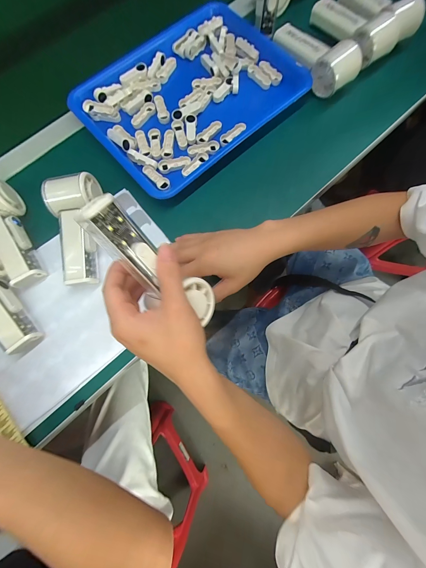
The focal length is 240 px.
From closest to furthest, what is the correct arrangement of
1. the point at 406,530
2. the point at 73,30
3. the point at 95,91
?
the point at 406,530
the point at 95,91
the point at 73,30

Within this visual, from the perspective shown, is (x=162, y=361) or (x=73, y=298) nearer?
(x=162, y=361)

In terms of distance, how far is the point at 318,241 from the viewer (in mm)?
311

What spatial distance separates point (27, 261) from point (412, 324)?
0.533 metres

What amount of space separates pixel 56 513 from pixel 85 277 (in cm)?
23.2

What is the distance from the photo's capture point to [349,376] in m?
0.350

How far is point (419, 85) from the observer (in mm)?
406

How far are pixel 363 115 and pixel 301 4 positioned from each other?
0.283 m

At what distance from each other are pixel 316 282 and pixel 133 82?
49.7 centimetres

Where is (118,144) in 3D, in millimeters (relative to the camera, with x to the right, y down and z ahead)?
(-149, -223, 381)

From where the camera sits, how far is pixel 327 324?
0.425 m

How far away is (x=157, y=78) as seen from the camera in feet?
1.331

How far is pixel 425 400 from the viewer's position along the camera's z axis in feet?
0.706

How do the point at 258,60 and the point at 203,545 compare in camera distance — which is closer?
the point at 258,60

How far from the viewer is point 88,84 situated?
15.08 inches

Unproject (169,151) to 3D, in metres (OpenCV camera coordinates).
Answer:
(-0.068, -0.212, 0.380)

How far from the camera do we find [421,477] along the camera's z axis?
0.594 ft

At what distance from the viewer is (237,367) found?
0.526 metres

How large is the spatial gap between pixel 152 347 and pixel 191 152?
1.043ft

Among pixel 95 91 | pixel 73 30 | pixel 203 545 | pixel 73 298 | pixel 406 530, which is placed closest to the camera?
pixel 406 530

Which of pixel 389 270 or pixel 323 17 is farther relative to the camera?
pixel 389 270

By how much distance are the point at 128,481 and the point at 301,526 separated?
384mm

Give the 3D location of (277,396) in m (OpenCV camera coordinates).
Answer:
(0.127, 0.219, 0.465)
